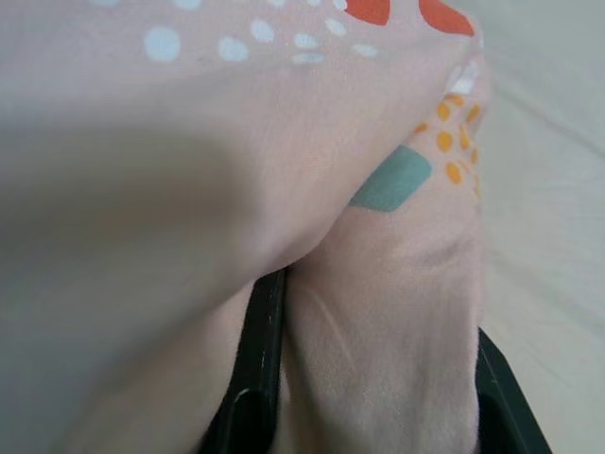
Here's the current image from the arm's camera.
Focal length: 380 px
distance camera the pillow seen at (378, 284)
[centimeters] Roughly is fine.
I'd say 8 cm.
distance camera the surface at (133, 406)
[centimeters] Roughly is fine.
I'd say 6 cm.
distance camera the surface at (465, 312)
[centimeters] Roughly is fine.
I'd say 7 cm.
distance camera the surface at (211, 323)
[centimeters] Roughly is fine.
I'd say 7 cm.
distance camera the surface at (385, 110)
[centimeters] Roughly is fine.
I'd say 8 cm.
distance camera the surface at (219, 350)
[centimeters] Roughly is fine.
I'd say 7 cm.
